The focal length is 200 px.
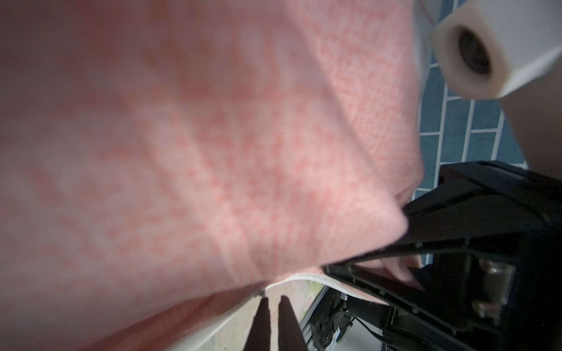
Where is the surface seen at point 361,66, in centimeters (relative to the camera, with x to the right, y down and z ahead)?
(2.0, -2.6, 4.7)

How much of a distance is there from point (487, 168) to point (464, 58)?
0.057 m

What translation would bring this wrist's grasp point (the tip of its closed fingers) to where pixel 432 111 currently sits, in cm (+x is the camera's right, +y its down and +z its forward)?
(31.8, -18.6, 30.7)

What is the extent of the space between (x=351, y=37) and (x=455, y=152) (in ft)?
1.647

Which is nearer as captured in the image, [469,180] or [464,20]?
[464,20]

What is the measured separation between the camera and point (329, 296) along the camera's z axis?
0.930ft

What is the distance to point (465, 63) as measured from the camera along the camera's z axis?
0.070 meters

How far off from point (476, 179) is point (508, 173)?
13 mm

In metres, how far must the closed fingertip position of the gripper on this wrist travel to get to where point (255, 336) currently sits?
0.030

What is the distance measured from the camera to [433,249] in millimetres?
83

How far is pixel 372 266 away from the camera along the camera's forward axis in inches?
3.93

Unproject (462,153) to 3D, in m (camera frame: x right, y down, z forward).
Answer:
(0.374, -0.054, 0.396)

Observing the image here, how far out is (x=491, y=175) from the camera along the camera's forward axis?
92 mm

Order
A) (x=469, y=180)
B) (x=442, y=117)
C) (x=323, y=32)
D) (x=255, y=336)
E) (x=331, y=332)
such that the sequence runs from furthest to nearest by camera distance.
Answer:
(x=442, y=117) > (x=331, y=332) > (x=469, y=180) > (x=255, y=336) > (x=323, y=32)

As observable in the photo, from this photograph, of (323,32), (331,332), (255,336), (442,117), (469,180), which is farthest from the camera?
(442,117)

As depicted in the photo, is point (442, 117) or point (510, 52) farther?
point (442, 117)

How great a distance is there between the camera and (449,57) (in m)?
0.073

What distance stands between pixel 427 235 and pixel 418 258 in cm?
1.9

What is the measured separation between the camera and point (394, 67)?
5.0 cm

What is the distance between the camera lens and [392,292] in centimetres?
9.0

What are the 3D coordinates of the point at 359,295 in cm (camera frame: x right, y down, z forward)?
(4.7, 6.1, 11.3)

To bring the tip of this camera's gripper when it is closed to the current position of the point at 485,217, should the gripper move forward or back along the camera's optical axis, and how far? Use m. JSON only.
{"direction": "back", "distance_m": 0.018}

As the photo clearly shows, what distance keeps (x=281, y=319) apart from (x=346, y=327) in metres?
0.374

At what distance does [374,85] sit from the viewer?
0.161ft

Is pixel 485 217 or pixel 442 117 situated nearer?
pixel 485 217

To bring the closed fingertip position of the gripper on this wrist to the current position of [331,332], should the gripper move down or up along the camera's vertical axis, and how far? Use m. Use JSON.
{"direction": "down", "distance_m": 0.168}
